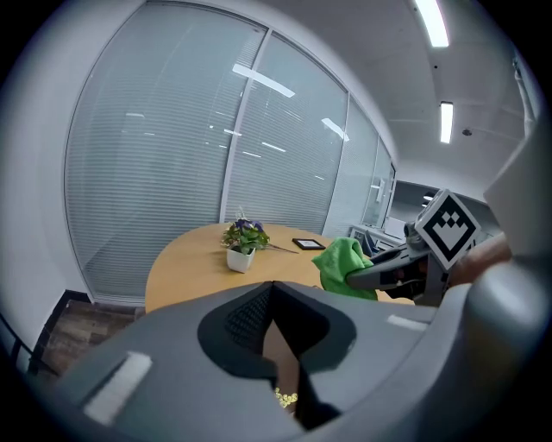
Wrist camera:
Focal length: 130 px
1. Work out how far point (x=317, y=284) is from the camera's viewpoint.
approx. 36.1 cm
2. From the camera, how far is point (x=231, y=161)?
approx. 72.2 cm
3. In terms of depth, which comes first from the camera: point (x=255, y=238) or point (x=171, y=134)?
point (x=255, y=238)
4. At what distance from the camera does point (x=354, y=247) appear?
approx. 18.9 cm
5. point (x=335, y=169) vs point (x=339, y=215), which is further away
point (x=339, y=215)
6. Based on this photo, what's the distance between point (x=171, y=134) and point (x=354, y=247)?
approx. 89.4 cm
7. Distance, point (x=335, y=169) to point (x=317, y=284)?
approx. 126.0 cm
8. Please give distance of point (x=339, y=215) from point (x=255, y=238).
approx. 145.8 cm
